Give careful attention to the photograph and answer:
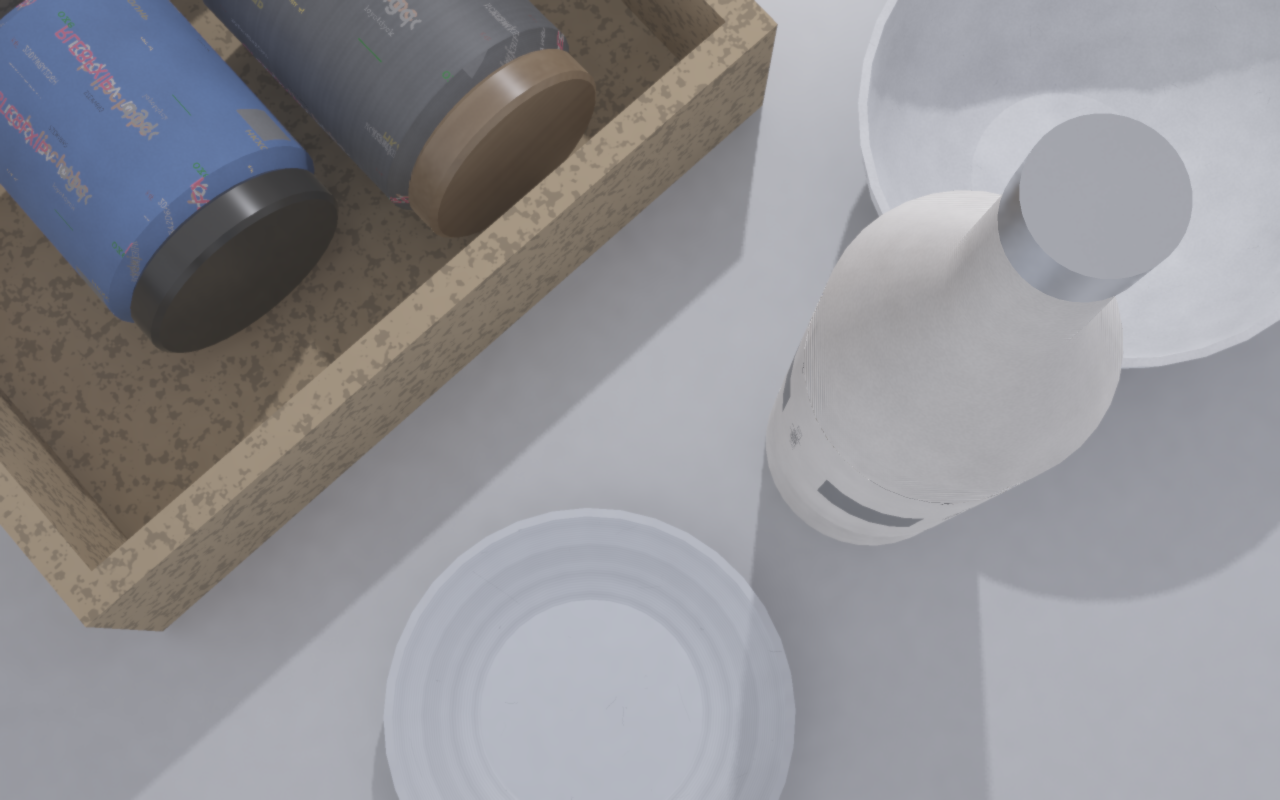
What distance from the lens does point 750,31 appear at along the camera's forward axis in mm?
505

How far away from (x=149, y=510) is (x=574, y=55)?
0.236 metres

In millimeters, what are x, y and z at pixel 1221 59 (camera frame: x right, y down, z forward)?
(215, -126, 552)

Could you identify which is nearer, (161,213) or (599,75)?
(161,213)

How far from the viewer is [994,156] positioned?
57.1 cm

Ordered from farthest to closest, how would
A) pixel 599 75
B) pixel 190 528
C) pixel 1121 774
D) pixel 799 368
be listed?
pixel 599 75 > pixel 1121 774 > pixel 190 528 > pixel 799 368

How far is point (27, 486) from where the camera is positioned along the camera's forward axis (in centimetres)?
48.9

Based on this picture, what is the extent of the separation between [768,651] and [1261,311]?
0.203 metres

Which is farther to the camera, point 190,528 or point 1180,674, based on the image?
point 1180,674

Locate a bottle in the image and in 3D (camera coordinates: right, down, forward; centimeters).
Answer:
(974, 335), at (7.1, -1.4, 31.8)

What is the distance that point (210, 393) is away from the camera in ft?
1.837

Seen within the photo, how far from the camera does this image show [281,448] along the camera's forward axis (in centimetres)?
48.3

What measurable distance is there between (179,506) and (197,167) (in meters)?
0.110

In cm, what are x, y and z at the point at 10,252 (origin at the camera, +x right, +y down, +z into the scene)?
(-24.0, -5.6, 57.0)

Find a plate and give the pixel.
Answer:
[589, 671]

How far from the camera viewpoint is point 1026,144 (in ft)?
1.874

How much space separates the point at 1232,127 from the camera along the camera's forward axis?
0.555 m

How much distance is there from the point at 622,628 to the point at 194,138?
0.225 metres

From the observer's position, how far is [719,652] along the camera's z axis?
0.534 m
